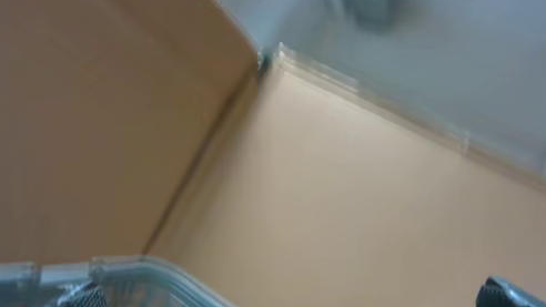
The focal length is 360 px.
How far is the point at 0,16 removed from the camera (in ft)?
1.543

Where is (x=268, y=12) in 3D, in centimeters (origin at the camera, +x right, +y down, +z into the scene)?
(-3.1, -101.1, 264.4)

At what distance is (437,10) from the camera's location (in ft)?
8.517

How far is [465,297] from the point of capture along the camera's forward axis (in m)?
0.674

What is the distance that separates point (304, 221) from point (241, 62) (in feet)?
1.301

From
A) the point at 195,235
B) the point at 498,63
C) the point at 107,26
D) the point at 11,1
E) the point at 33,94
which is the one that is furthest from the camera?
the point at 498,63

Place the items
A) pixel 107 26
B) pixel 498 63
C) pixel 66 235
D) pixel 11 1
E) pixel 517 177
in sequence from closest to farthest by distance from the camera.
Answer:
pixel 11 1, pixel 107 26, pixel 66 235, pixel 517 177, pixel 498 63

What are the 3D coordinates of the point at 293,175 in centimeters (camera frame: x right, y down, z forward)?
(5.1, 5.4, 86.4)

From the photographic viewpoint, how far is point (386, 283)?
28.78 inches

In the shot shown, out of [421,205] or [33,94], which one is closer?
[33,94]

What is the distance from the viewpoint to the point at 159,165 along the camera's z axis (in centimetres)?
77.3

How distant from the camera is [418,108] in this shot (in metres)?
2.450

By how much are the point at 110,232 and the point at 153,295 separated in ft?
0.616

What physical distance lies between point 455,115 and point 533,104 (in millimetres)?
460

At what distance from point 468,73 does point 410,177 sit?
2.012m

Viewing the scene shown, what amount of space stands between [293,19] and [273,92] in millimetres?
1939

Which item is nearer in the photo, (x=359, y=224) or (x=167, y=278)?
(x=167, y=278)

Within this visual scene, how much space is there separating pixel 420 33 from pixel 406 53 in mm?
180

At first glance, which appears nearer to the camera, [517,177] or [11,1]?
[11,1]

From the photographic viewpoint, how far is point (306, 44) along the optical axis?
2.900 m

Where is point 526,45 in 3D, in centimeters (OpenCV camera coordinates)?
(167.7, -71.3, 229.9)

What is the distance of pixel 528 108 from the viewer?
218.2cm

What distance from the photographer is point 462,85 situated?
7.818 feet
